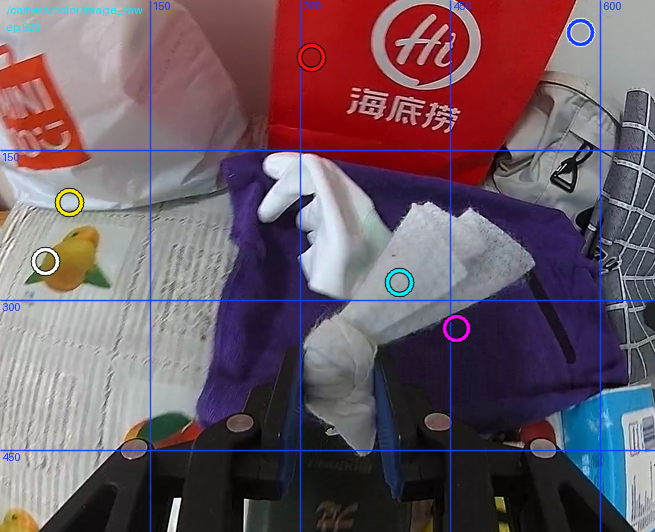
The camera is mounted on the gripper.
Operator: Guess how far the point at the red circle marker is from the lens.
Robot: 233 mm or so.
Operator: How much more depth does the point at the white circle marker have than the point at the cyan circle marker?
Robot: Roughly 115 mm.
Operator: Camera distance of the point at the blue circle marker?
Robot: Approximately 275 mm.
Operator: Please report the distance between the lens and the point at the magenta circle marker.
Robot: Looks like 262 mm.
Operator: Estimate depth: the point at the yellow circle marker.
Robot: It's roughly 247 mm from the lens.
